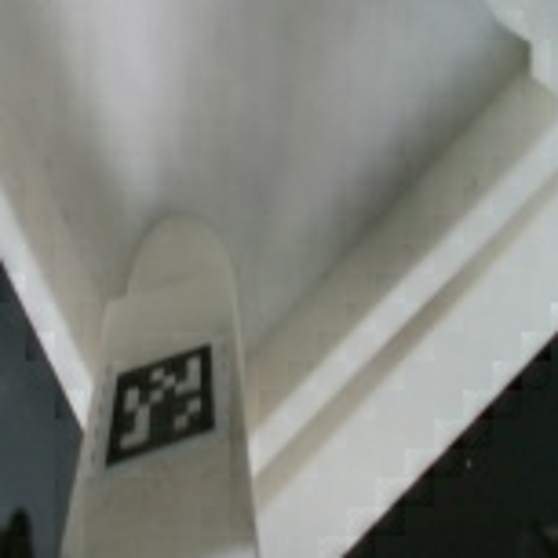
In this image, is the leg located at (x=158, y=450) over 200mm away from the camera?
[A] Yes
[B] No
[B] No
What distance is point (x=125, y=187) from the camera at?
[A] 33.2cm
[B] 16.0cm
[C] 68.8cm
[B] 16.0cm
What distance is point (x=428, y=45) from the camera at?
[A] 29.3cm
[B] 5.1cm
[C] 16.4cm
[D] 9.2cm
[C] 16.4cm
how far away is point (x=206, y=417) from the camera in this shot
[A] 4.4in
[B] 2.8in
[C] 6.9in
[A] 4.4in
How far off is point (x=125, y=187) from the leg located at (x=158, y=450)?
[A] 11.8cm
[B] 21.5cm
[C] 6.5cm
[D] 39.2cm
[C] 6.5cm
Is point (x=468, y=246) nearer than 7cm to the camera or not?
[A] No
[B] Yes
[A] No
